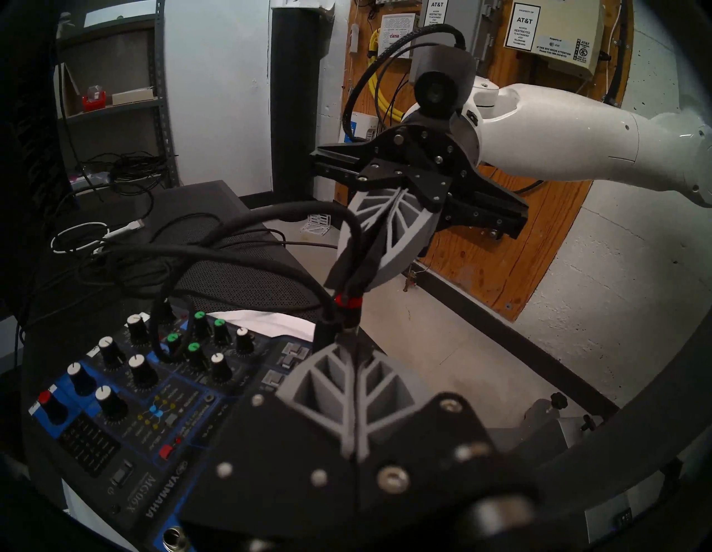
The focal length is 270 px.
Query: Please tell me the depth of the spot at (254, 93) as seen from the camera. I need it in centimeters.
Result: 148.7 cm.
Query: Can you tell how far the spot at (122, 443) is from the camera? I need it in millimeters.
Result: 112 mm.
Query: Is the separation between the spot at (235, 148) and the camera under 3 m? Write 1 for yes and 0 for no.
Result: 1
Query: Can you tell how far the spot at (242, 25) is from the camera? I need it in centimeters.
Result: 122.0 cm.
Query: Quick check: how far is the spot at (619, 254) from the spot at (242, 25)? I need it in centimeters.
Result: 199.8 cm.
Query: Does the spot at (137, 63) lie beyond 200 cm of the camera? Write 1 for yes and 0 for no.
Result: 0
